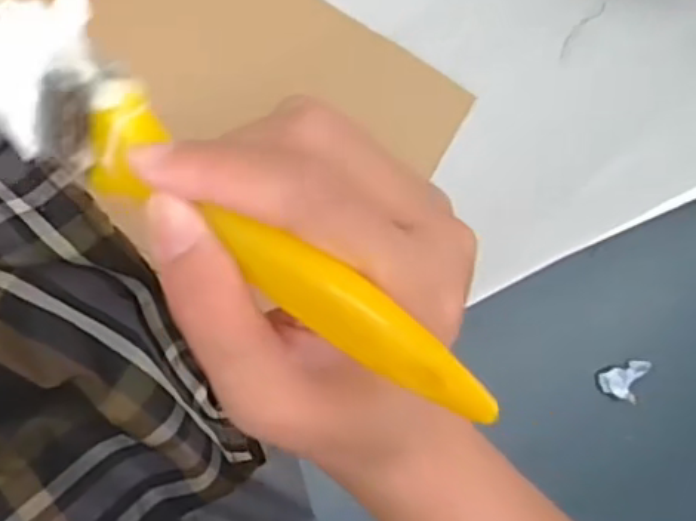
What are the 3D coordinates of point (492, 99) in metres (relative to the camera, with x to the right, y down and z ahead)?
(0.088, -0.103, 0.538)

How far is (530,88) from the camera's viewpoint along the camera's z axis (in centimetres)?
52.9

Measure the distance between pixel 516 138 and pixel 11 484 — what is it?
14.40 inches

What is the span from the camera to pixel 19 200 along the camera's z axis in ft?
0.850

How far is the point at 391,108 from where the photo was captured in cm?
49.8

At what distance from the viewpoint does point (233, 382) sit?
0.200m

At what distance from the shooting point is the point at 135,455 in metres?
0.335

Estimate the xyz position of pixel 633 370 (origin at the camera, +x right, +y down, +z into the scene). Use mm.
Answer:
(413, 162, 1326)

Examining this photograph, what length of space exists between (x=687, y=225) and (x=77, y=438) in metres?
1.258

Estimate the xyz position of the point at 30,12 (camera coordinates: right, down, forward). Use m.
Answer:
(-0.086, -0.067, 0.211)

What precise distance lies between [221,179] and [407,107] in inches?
12.79

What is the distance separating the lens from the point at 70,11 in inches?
8.46

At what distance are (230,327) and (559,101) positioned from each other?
381 millimetres

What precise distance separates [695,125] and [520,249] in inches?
4.99

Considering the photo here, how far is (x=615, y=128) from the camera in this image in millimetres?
530

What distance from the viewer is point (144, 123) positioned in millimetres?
203

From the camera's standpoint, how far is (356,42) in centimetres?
49.1
